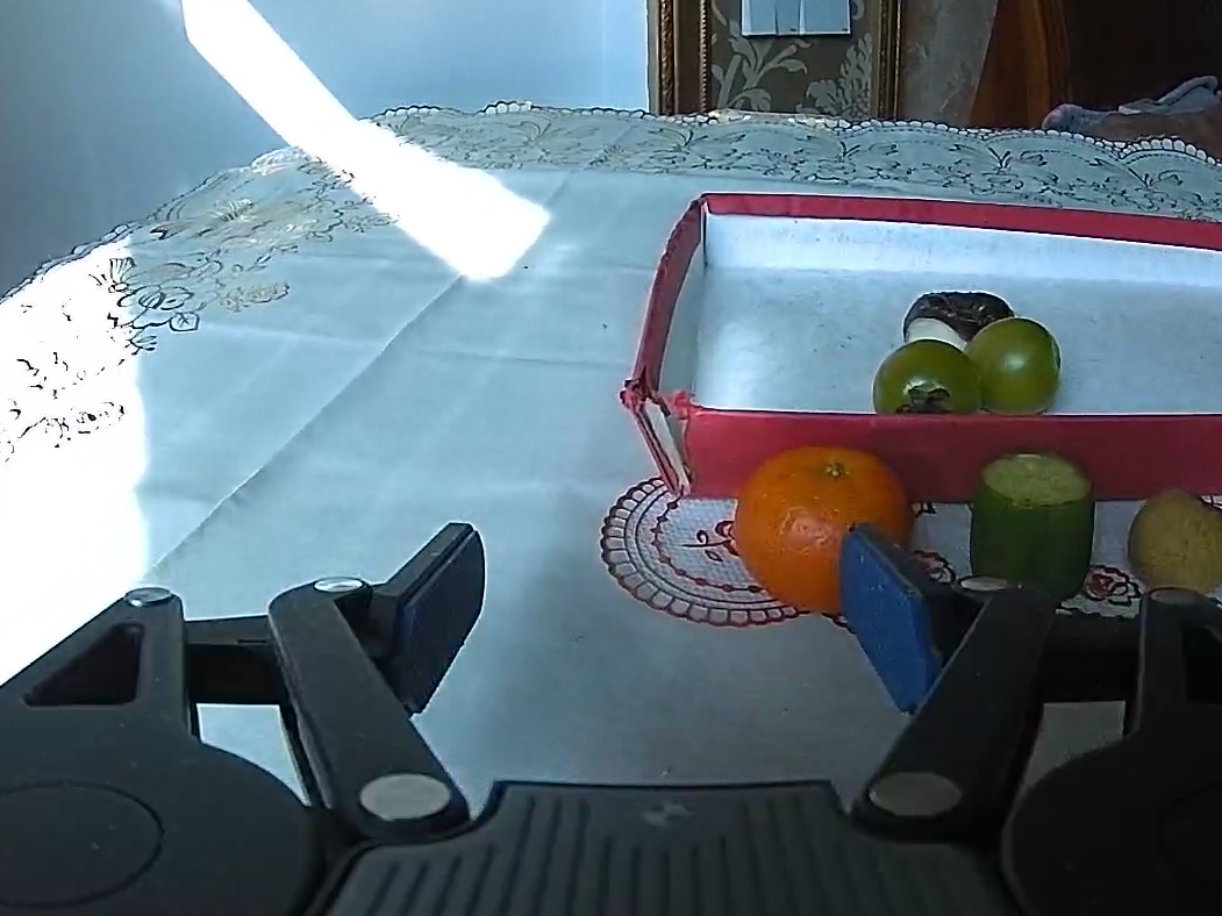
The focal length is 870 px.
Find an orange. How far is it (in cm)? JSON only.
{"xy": [810, 494], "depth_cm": 19.4}
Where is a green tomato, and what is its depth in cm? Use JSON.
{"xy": [927, 373], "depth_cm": 25.0}
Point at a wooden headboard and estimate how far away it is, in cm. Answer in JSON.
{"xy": [1121, 1], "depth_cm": 132.4}
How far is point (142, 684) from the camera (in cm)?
7.1
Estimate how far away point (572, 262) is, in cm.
41.4
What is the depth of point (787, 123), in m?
0.709
